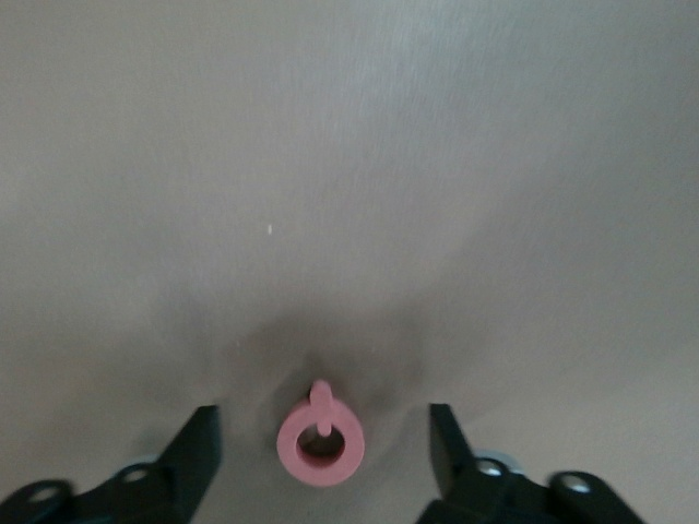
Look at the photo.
Q: what is distance of the spot at <350, 124> to the camera
Tell me briefly.
A: Maybe 151 millimetres.
Q: What depth does the camera see the spot at <7, 217> at? Tell me briefly.
A: About 157 millimetres.
Q: Estimate depth: the spot at <436, 198>. Tell me briefly.
A: The spot at <436, 198> sits about 154 millimetres away.
Q: What's the camera's distance to the spot at <217, 264>? Tell me briefly.
A: 158 millimetres.
Q: Roughly how far is the spot at <350, 124> from the spot at <433, 235> in the actual scene? Tell me briefly.
A: Roughly 50 millimetres in a straight line.
Q: the depth at the spot at <433, 235>? Tell me briefly.
A: I'd say 156 millimetres.
Q: Tell me the distance from the viewpoint to the spot at <595, 287>. Tell me briefly.
A: Approximately 157 millimetres.
Q: How far back from the lens is the spot at <169, 21>? Tell me briefly.
A: I'd say 148 millimetres.
